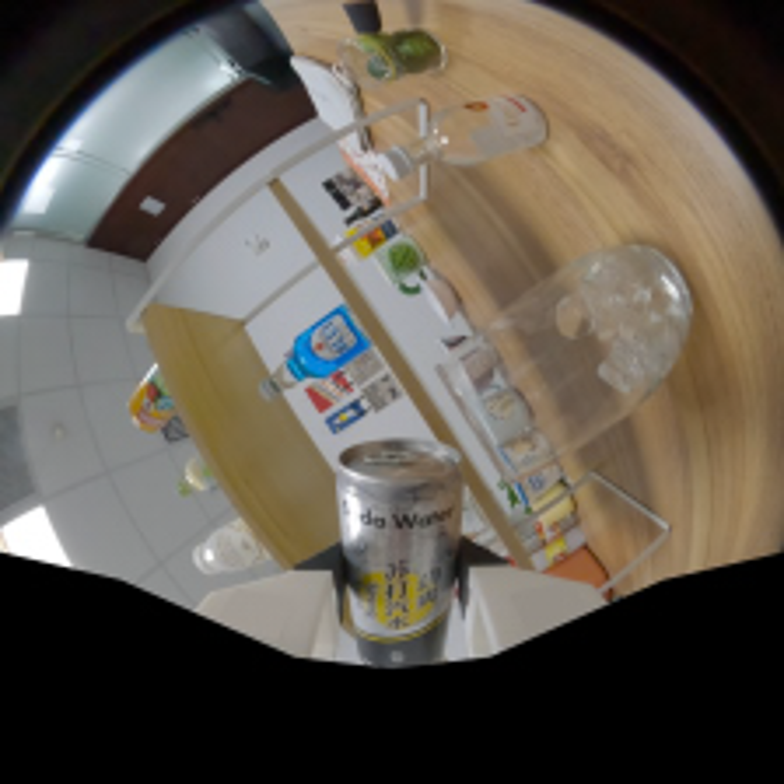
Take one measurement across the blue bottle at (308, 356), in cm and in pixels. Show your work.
Actual size ≈ 3.1 cm
Endpoints: (297, 341), (322, 375)
Size in the image = √((322 − 297)² + (375 − 341)²) = 42 px
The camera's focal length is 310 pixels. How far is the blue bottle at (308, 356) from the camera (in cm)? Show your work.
Distance = focal length × actual size / size in the image = 310 × 3.1 / 42 = 22.9 cm
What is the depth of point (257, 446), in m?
0.281
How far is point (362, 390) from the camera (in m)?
2.064
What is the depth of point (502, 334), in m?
0.106
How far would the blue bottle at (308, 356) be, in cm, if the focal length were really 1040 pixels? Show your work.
Distance = focal length × actual size / size in the image = 1040 × 3.1 / 42 = 76.8 cm
